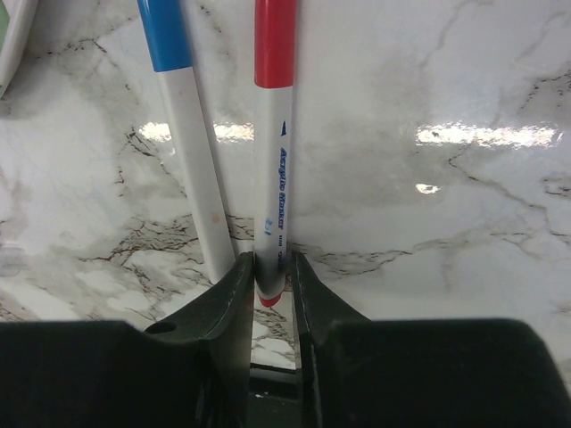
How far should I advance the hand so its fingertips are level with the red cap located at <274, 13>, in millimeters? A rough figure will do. Looks like 27 mm.
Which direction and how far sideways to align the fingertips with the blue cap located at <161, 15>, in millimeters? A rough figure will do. 32 mm to the left, more or less.
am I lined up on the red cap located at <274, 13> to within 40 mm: No
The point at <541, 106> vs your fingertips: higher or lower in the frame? The point at <541, 106> is higher in the frame.
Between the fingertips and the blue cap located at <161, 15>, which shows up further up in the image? In the image, the blue cap located at <161, 15> appears further up.
